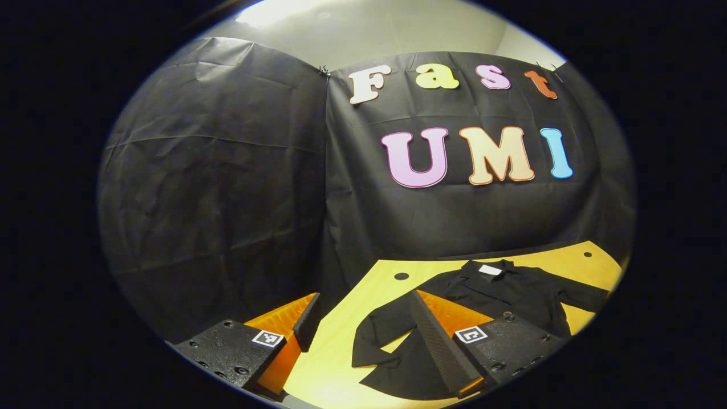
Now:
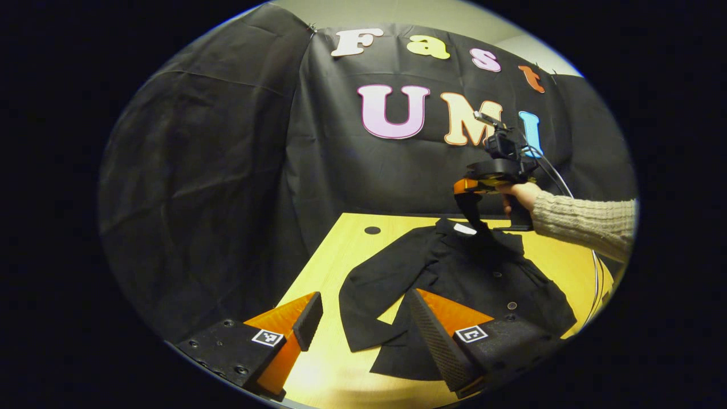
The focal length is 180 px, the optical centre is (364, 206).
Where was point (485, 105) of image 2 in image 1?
[505, 132]
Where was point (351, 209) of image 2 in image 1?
[388, 255]
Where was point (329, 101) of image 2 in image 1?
[359, 155]
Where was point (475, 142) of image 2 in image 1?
[501, 177]
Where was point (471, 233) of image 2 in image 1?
[495, 274]
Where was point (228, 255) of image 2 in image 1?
[275, 293]
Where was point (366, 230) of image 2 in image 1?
[396, 276]
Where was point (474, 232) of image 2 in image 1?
[499, 272]
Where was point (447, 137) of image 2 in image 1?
[472, 178]
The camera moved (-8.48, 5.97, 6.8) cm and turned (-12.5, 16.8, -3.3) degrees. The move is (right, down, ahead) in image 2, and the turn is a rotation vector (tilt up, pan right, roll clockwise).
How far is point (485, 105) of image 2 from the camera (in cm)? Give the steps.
Same point in image 1: (505, 132)
Lens distortion: too large to triangulate
Depth ≈ 56.5 cm
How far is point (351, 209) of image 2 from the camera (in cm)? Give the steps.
Same point in image 1: (388, 255)
Lens distortion: too large to triangulate
Depth ≈ 80.5 cm
